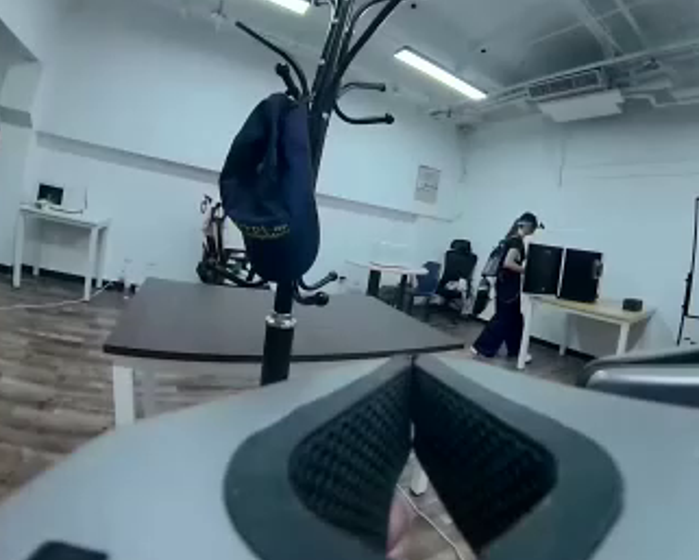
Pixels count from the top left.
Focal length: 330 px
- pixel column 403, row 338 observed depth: 1.26 m
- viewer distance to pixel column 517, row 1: 1.99 m
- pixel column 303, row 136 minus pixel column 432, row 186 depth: -4.07 m
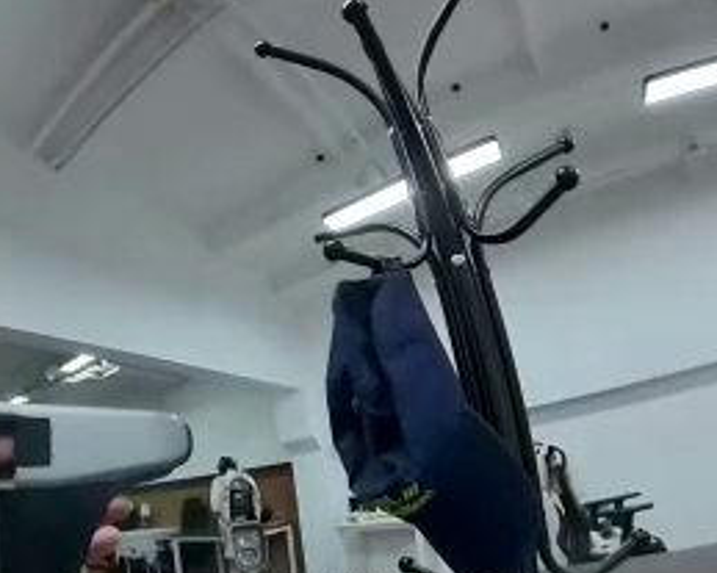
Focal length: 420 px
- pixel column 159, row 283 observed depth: 2.89 m
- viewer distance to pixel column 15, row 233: 2.00 m
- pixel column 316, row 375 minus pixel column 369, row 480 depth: 3.70 m
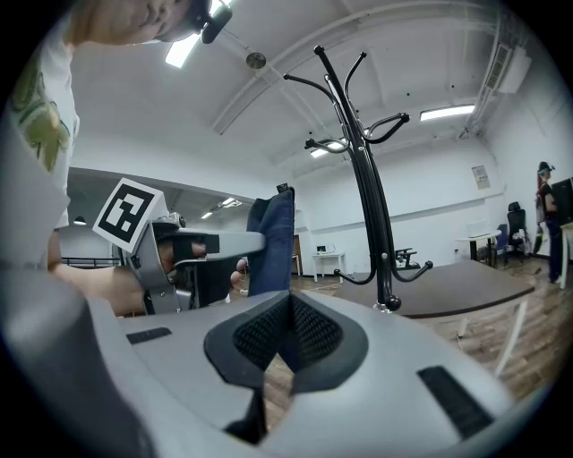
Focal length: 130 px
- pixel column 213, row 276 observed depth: 0.14 m
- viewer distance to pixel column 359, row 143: 0.27 m
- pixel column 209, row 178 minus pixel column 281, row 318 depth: 1.98 m
